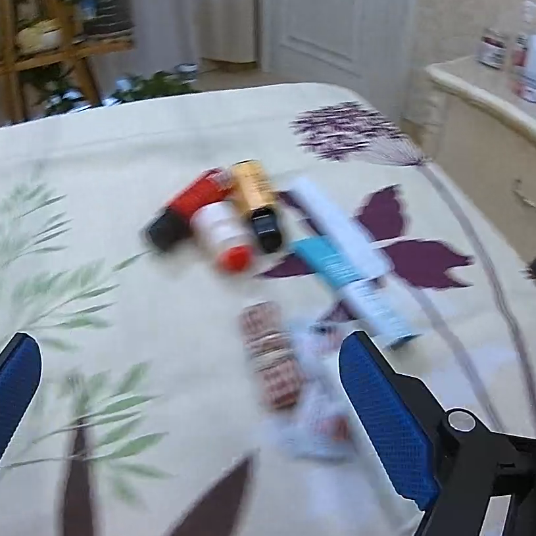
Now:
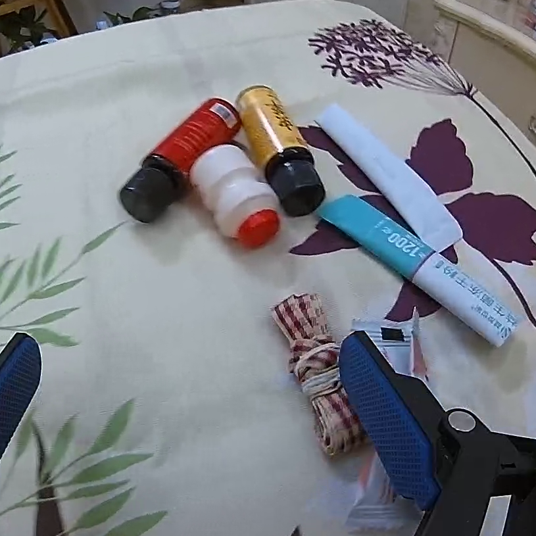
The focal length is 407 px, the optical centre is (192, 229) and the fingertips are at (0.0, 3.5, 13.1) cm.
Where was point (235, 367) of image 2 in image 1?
[213, 345]
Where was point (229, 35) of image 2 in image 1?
[231, 115]
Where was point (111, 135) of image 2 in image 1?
[134, 188]
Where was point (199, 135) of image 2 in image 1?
[201, 194]
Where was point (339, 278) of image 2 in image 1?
[290, 293]
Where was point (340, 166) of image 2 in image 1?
[303, 220]
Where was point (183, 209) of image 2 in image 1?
[188, 244]
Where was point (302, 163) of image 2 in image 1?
[267, 217]
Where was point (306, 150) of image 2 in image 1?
[273, 208]
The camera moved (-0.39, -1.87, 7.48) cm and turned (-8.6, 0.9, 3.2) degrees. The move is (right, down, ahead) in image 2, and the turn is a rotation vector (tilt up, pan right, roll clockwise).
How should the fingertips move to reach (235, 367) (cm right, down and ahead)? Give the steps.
Same point in image 1: (213, 345)
Lens distortion: small
With the camera's turn undone = (213, 345) rotated by (8.6, -0.9, -3.2) degrees = (211, 280)
Disparity in y = 280 - 367 = -87 px
Pixels from centre = 280 - 229 = 51 px
Depth = (focal length × move down - pixels from centre × move ahead) / disparity = (407 × (-1.87) - 51 × 7.48) / (-87) = (-761.09 - 381.48) / (-87) = -1142.57 / (-87) = 13.1 cm
Right of the camera ≈ 1.5 cm
Down from the camera ≈ 4.6 cm
Offset = (right, down, depth) - fingertips = (1.5, 4.6, 13.1) - (0.0, 3.5, 13.1) = (1.5, 1.1, 0.0) cm
Is that point where the fingertips would close? maybe
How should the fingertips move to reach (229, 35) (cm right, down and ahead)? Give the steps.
Same point in image 1: (231, 115)
Lens distortion: too large to triangulate
Depth ≈ 28.3 cm
Right of the camera ≈ 2.9 cm
Down from the camera ≈ -14.7 cm
Offset = (right, down, depth) - fingertips = (2.9, -14.7, 28.3) - (0.0, 3.5, 13.1) = (2.9, -18.2, 15.2) cm
Is that point where the fingertips would close? no
